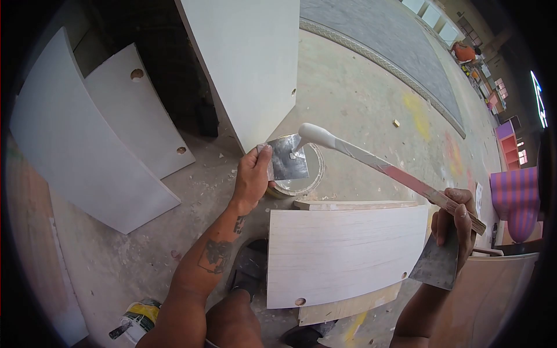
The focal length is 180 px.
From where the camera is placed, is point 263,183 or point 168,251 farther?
point 168,251

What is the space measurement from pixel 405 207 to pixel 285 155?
50.3cm

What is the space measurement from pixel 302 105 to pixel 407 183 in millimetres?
634

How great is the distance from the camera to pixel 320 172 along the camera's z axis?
47.2 centimetres

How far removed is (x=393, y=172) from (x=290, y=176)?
225 millimetres

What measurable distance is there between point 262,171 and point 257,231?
0.344 m

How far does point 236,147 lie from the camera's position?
64.6 centimetres

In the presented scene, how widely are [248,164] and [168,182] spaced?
0.411m

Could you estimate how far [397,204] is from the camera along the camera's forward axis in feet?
1.730

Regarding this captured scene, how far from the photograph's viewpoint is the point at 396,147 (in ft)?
2.610

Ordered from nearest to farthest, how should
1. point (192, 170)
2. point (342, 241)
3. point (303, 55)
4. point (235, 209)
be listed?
point (235, 209), point (342, 241), point (192, 170), point (303, 55)

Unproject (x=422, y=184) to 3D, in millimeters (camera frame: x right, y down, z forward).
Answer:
(176, 16, 168)

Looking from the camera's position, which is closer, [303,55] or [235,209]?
[235,209]

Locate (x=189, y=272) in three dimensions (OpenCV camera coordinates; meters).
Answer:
(-0.168, 0.186, 0.261)

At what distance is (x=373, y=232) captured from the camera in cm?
48.9

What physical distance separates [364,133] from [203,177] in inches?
28.56

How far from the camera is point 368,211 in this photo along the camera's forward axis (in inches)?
19.65

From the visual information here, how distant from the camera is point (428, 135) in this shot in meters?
0.886

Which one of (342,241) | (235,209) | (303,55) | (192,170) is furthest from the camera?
(303,55)

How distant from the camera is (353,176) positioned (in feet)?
2.298

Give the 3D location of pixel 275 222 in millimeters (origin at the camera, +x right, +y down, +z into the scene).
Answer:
(-9, 132, 447)

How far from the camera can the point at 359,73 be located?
85.4cm
